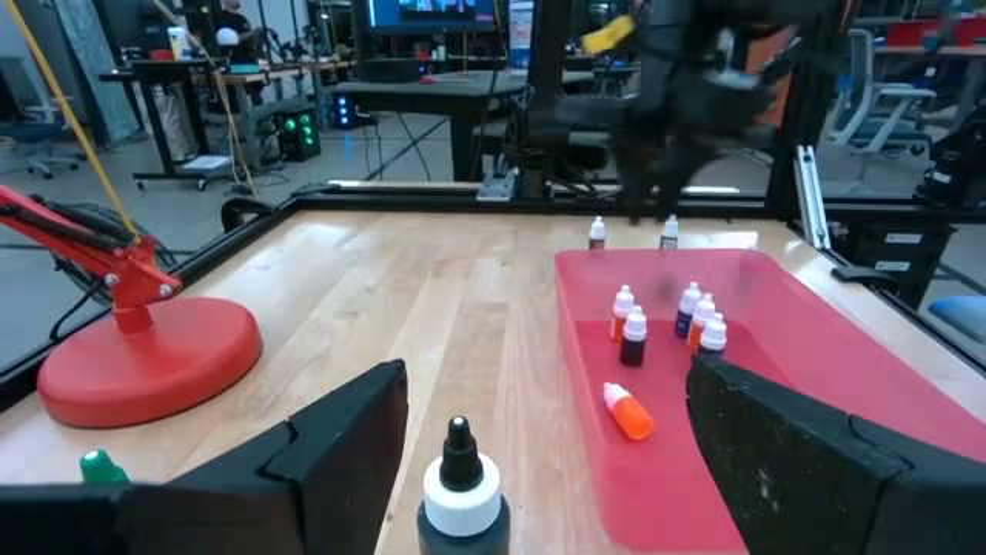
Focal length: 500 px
Q1. So that the arms' paths don't cross, which object should the left-hand arm in the image handle, the cap at pixel <714, 333> or the black-tipped bottle at pixel <464, 511>?
A1. the black-tipped bottle

Q2. A person stands opposite the camera, facing it. Is 'reach right from the cap at pixel <714, 333>' the right advice for getting the black-tipped bottle at pixel <464, 511>?
A2. yes

Q3. Were the two exactly the same model, which would appear tinier in this gripper's view, the black-tipped bottle at pixel <464, 511> or the small food coloring bottle at pixel <635, 421>?
A3. the small food coloring bottle

Q4. To bring the camera into contact with one of the black-tipped bottle at pixel <464, 511> or the cap at pixel <714, 333>, which needs less travel?
A4. the black-tipped bottle

